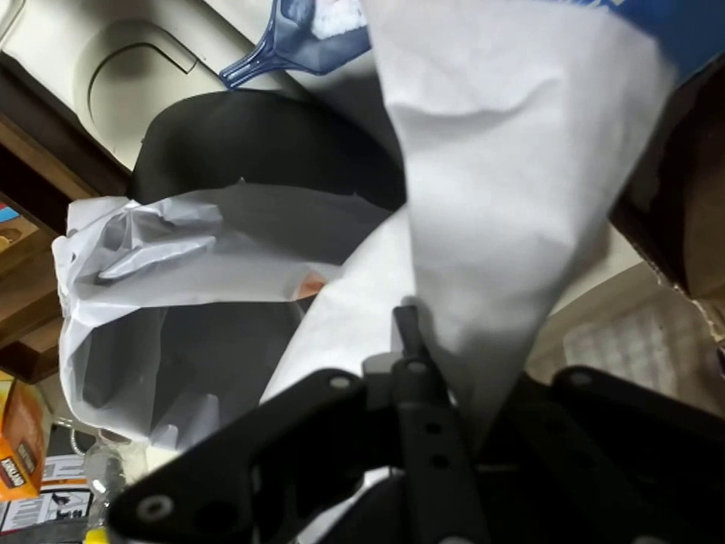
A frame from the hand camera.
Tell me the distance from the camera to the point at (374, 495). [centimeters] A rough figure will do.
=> 9
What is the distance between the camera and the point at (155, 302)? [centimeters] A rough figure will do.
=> 26
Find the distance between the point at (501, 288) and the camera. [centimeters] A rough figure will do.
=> 15
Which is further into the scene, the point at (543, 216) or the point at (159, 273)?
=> point at (159, 273)
